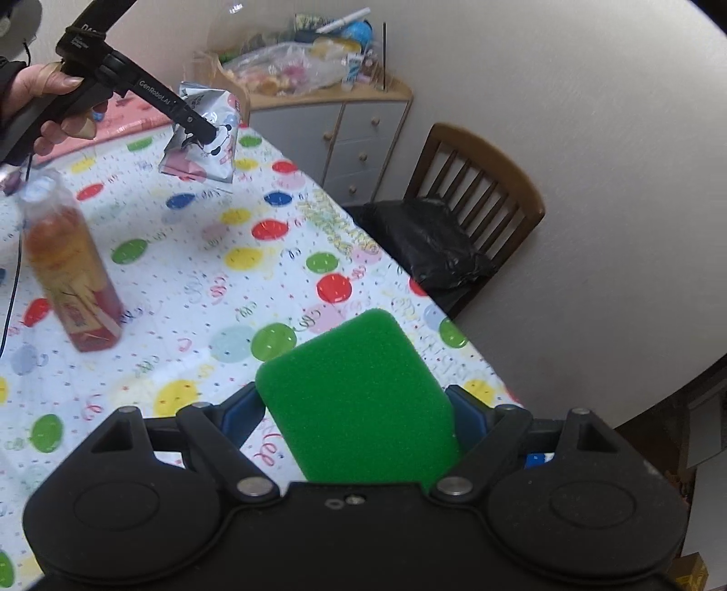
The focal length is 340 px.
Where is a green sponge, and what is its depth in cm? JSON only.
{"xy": [359, 396], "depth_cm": 12.6}
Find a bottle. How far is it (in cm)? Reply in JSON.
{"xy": [68, 268], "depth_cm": 18.8}
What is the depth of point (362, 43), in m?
0.793
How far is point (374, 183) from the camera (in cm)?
115.5
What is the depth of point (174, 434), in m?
0.088
